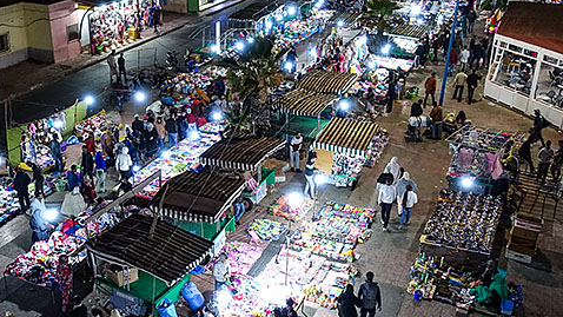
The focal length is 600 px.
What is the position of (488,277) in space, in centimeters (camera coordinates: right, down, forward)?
(528, 306, 1627)

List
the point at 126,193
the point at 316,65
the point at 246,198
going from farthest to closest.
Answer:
the point at 316,65 → the point at 246,198 → the point at 126,193

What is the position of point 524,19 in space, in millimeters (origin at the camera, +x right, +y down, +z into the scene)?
(12071, -6987, 31397)

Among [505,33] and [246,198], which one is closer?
[246,198]

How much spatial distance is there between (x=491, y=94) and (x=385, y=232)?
14.3 m

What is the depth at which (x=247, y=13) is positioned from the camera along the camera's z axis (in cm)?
3693

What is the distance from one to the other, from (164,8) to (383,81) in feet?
72.4

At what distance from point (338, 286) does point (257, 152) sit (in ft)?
17.6

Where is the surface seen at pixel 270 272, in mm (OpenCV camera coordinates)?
(-340, 3193, 16905)

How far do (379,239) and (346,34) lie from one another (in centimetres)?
1751

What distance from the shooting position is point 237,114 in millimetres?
23542

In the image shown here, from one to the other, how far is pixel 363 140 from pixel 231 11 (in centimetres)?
2893

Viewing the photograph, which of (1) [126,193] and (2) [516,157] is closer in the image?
(1) [126,193]

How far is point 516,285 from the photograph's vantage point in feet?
55.6

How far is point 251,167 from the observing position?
19048 mm

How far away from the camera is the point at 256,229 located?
18915 mm

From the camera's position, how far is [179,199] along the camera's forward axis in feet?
54.4

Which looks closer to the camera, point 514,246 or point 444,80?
point 514,246

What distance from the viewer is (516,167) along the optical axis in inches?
852

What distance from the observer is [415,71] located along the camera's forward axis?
34.0 metres

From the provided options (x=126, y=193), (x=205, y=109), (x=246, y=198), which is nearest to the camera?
(x=126, y=193)

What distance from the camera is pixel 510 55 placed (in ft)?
105

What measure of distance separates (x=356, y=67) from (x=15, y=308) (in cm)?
2103
